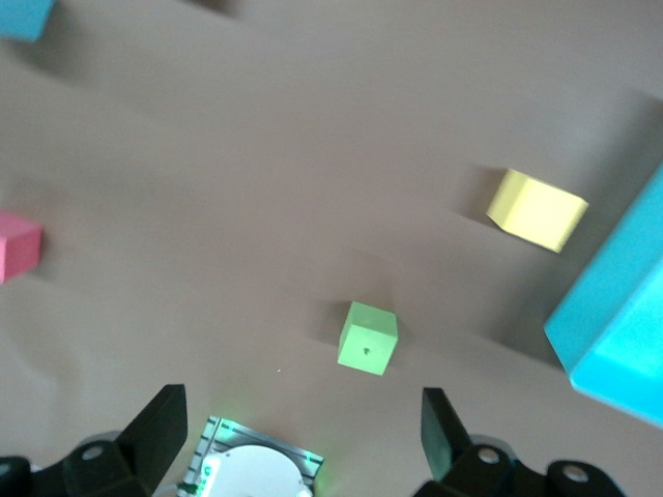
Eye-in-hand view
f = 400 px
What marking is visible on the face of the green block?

The green block has a small dark spot on its face.

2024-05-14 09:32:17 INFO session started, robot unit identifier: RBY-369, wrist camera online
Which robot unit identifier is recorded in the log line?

The recorded robot unit identifier is RBY-369.

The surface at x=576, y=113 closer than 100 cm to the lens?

yes

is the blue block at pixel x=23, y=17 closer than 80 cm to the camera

yes

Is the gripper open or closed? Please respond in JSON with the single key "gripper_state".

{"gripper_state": "open"}

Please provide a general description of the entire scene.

Several brightly coloured blocks, in green, yellow, pink and blue, are spread across a plain greyish surface, some of them cut off by the edges of the photo. Two black gripper fingers extend into view from the bottom, with a device bearing a white rounded part and green lights between them.

